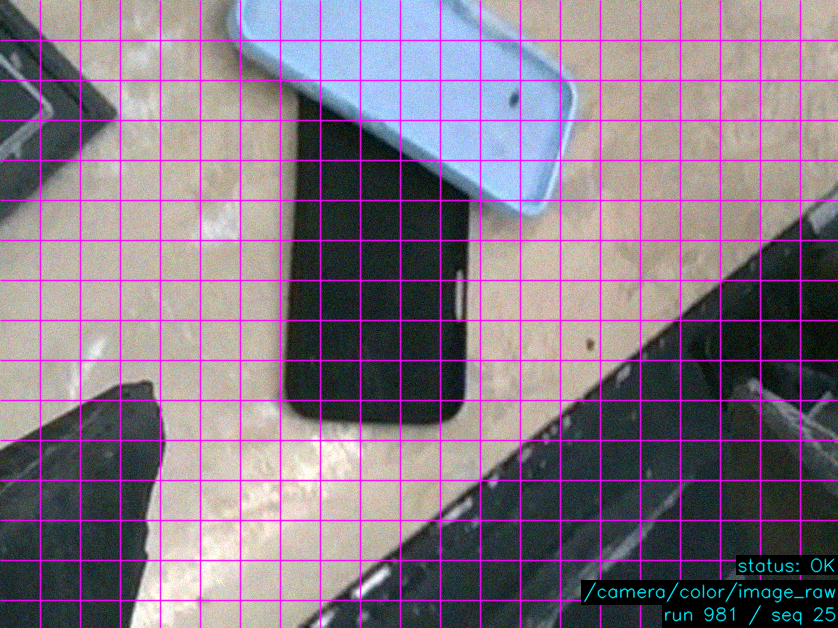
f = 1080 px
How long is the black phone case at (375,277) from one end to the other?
~112 millimeters.
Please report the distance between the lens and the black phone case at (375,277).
~425 millimeters.
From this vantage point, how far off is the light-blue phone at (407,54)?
~445 millimeters.
